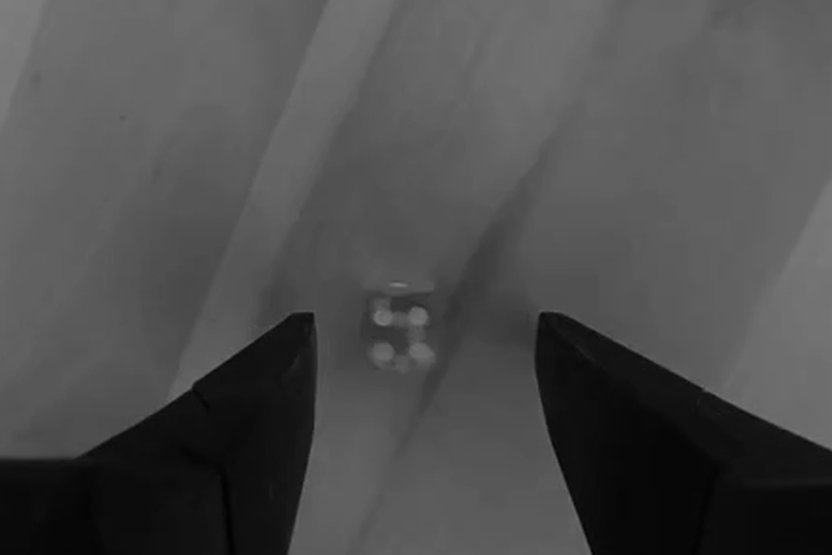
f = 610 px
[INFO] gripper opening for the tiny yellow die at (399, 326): 1.5 cm
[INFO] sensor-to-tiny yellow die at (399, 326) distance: 10.9 cm
